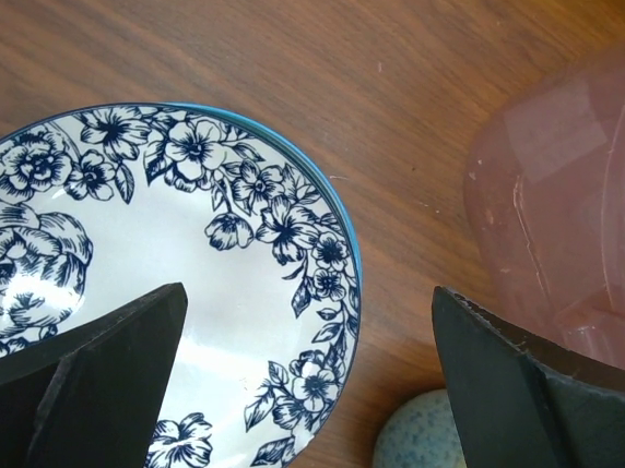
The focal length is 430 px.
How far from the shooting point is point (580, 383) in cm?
6.6

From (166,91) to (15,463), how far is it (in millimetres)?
217

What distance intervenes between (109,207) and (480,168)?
235 mm

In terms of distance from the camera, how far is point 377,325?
29.8 cm

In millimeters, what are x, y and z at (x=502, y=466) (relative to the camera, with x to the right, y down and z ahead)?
(41, 50, 89)

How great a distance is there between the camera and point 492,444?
9.5cm

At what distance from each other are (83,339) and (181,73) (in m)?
0.194

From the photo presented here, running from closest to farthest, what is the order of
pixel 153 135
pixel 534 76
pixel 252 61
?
1. pixel 153 135
2. pixel 252 61
3. pixel 534 76

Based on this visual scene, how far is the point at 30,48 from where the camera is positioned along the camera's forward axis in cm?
23.2

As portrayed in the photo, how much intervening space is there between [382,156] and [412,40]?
77 mm

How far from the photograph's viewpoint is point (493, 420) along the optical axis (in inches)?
3.68

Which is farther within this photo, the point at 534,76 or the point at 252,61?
the point at 534,76

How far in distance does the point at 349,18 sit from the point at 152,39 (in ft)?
0.388

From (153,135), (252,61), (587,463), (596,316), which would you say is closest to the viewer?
(587,463)

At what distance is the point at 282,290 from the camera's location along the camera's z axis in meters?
0.242

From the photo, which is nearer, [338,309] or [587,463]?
[587,463]

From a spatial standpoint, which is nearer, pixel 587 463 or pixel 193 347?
pixel 587 463

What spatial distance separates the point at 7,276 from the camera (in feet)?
0.668

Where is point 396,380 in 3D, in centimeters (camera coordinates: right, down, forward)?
(6.1, 10.6, 30.8)

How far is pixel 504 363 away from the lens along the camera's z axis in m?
0.088

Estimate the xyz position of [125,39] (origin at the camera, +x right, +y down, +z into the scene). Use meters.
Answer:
(-0.105, -0.109, 0.240)

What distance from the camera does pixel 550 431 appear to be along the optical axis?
0.070m

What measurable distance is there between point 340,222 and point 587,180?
0.202 meters
